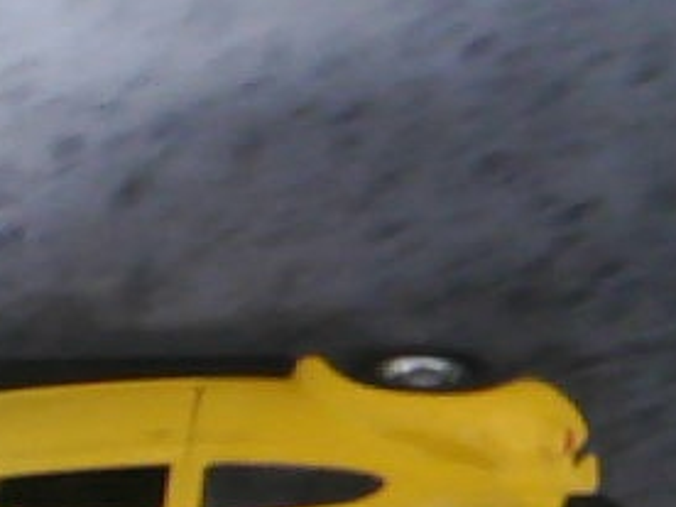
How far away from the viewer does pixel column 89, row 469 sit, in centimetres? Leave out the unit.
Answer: 11.4
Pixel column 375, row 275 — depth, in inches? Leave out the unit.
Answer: 5.7
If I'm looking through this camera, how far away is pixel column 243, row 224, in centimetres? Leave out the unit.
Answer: 14.3
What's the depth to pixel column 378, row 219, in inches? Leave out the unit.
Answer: 5.7
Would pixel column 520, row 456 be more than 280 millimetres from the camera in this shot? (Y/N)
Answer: N
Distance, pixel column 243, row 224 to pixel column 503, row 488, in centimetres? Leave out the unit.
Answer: 4.5
